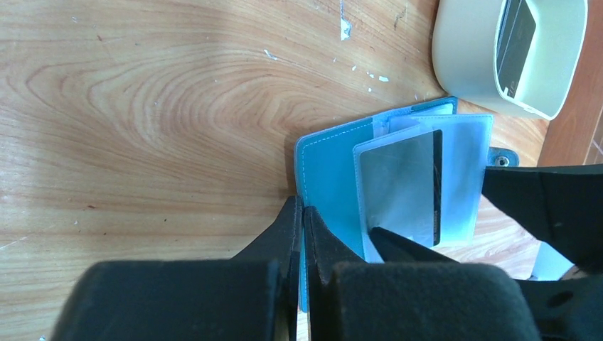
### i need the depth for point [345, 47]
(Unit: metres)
0.157 m

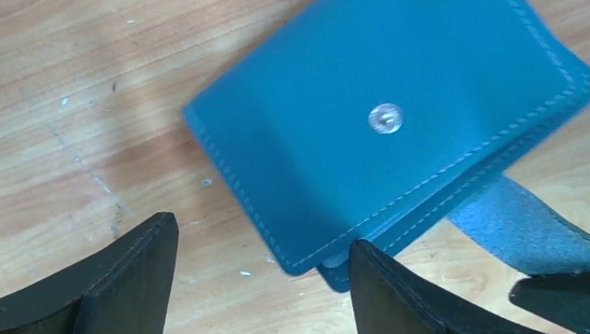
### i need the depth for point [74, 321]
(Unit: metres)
0.083 m

